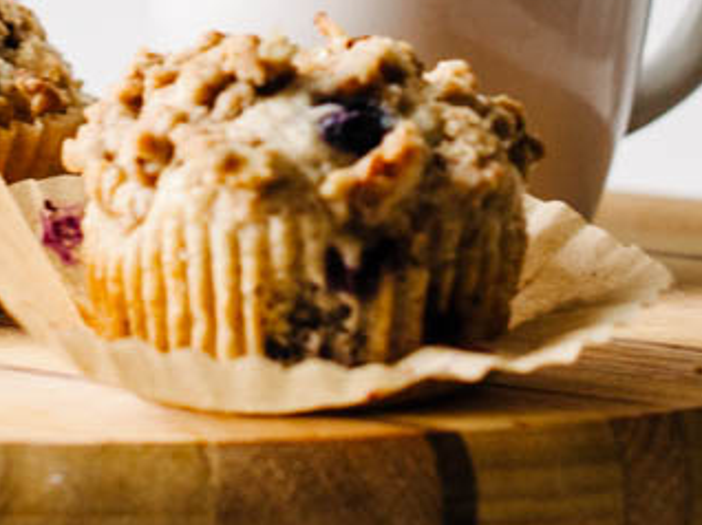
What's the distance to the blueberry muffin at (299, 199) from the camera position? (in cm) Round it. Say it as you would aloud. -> seventy-one centimetres
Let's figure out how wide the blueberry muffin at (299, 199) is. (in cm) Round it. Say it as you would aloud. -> seven centimetres
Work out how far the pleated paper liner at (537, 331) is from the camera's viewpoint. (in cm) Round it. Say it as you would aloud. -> seventy-four centimetres
